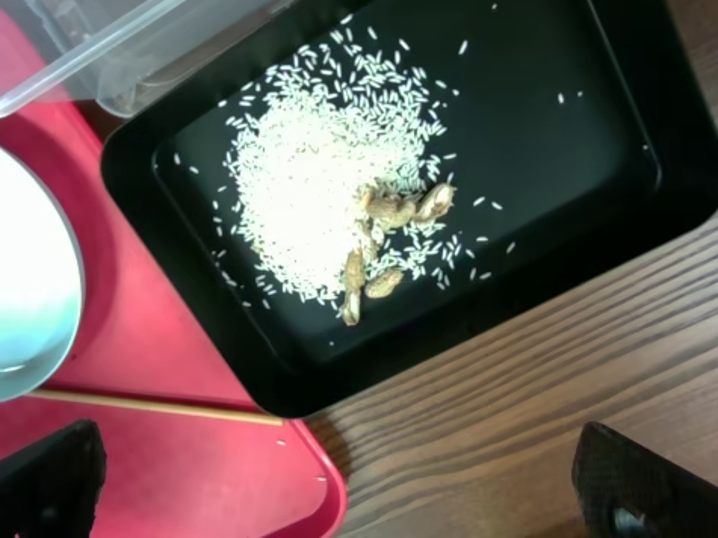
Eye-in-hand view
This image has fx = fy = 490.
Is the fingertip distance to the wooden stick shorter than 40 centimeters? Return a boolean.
True
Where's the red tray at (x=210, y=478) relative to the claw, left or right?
In this image, the red tray sits on the gripper's left.
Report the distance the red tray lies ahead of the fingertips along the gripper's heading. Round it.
The forward distance from the fingertips along the tool axis to the red tray is 18 centimeters.
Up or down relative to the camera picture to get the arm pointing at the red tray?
For the jaws to point directly at the red tray, the camera frame direction is down.
